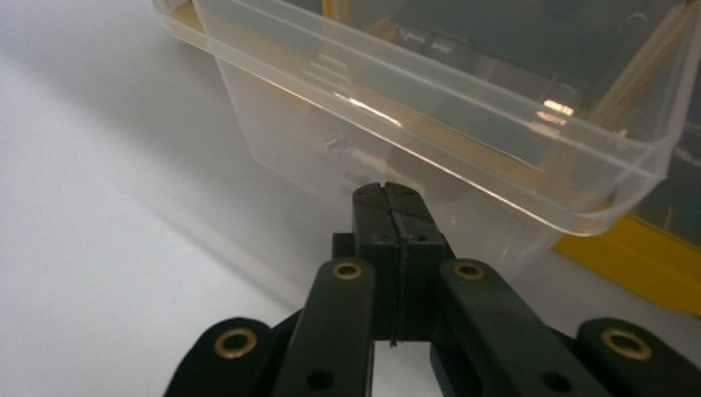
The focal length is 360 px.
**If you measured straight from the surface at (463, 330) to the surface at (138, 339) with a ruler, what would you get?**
138 millimetres

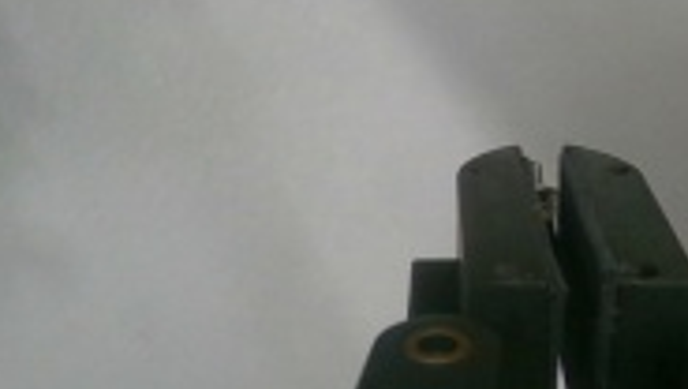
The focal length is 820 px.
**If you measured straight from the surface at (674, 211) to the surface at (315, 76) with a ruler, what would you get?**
107 millimetres

